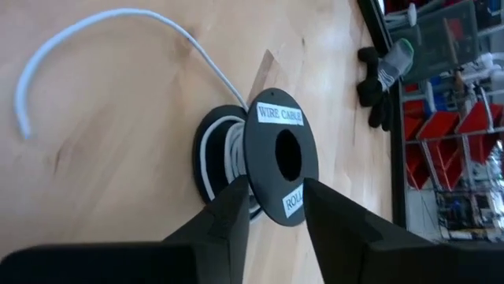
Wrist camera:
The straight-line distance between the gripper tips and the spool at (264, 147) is 1.8 centimetres.
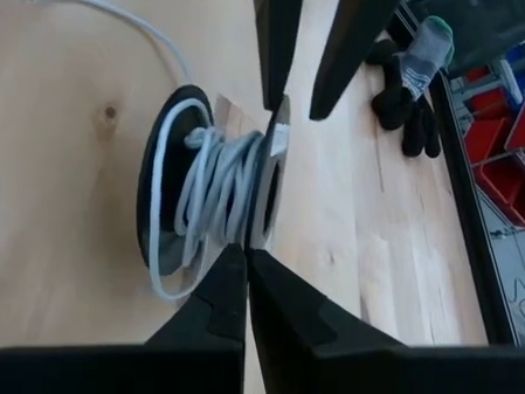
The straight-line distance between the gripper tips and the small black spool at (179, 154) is 3.8 centimetres.
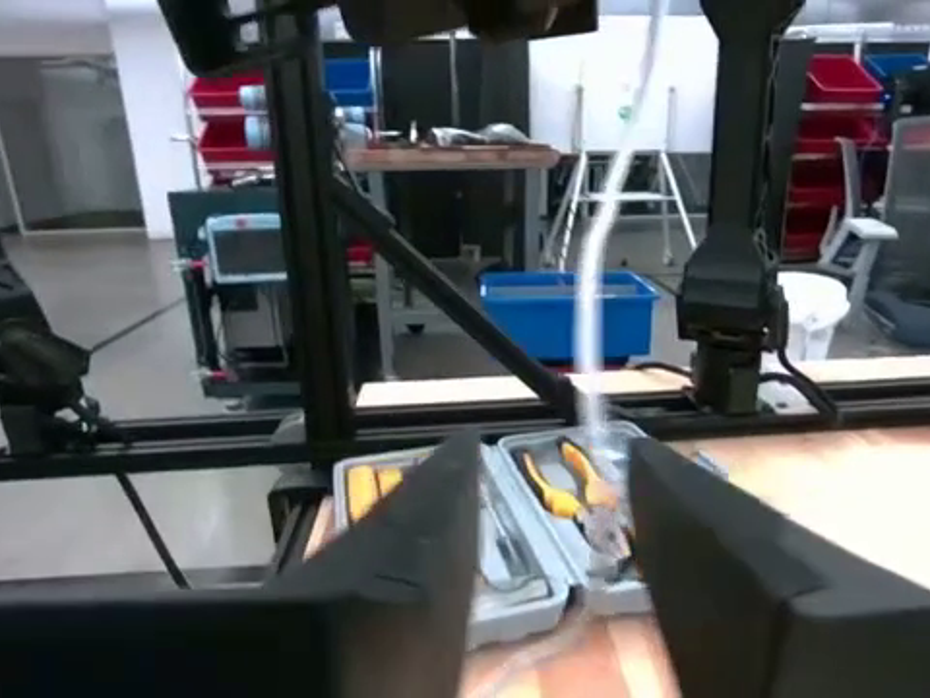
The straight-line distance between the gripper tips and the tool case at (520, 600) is 25.3 centimetres.
